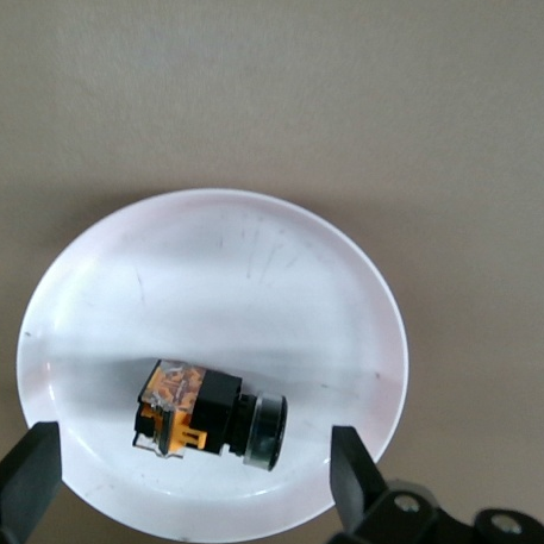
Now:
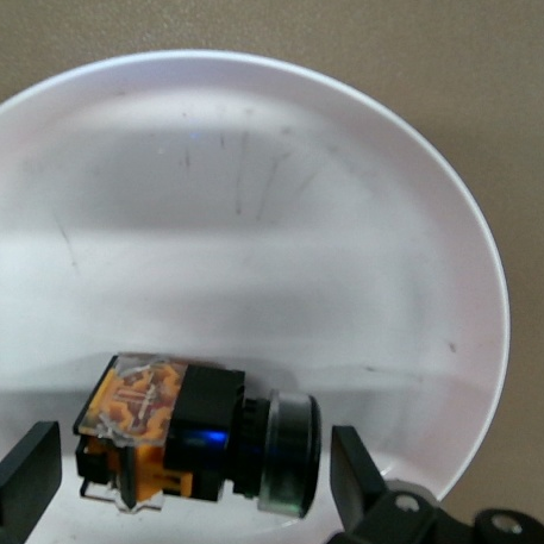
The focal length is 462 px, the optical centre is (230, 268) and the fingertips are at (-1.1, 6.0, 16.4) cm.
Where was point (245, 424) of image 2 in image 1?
[241, 408]
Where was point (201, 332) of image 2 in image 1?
[216, 350]
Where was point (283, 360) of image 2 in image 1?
[267, 373]
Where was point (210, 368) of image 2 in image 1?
[220, 373]
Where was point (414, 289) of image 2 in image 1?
[353, 336]
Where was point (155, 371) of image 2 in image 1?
[185, 372]
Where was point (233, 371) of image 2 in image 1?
[235, 377]
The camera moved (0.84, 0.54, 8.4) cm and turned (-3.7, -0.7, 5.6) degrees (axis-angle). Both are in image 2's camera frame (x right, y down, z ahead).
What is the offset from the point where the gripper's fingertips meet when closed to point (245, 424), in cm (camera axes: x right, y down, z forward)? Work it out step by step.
In image 1: (241, 408)
Lens distortion: small
With the camera's turn undone = (241, 408) rotated by (3.7, 0.7, -5.6) degrees = (258, 374)
Shift in y = 374 − 424 = -50 px
Pixels from centre = 374 − 268 = 106 px
Depth = (focal length × move down − pixels from centre × move ahead) / shift = (462 × 0.54 − 106 × 8.4) / (-50) = (249.48 − 890.4) / (-50) = -640.92 / (-50) = 12.8 cm
Right of the camera = (x − centre x) × depth / focal length = (245 − 230) × 12.8 / 462 = 0.4 cm
Down from the camera = (y − centre y) × depth / focal length = (424 − 268) × 12.8 / 462 = 4.3 cm
From the fingertips = (right, down, depth) − fingertips = (0.4, 4.3, 12.8) − (-1.1, 6.0, 16.4) = (1.5, -1.7, -3.6) cm
Between the fingers? no
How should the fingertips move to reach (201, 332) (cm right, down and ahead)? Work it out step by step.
In image 1: (216, 350)
Lens distortion: small
With the camera's turn undone = (216, 350) rotated by (3.7, 0.7, -5.6) degrees = (228, 320)
Shift in x = 228 − 201 = 27 px
Pixels from centre = 228 − 230 = -2 px
Depth = (focal length × move right − pixels from centre × move ahead) / shift = (462 × 0.84 − (-2) × 8.4) / 27 = (388.08 − (-16.8)) / 27 = 404.88 / 27 = 15.0 cm
Right of the camera = (x − centre x) × depth / focal length = (201 − 230) × 15.0 / 462 = -0.9 cm
Down from the camera = (y − centre y) × depth / focal length = (332 − 268) × 15.0 / 462 = 2.1 cm
From the fingertips = (right, down, depth) − fingertips = (-0.9, 2.1, 15.0) − (-1.1, 6.0, 16.4) = (0.2, -3.9, -1.4) cm
Between the fingers? no
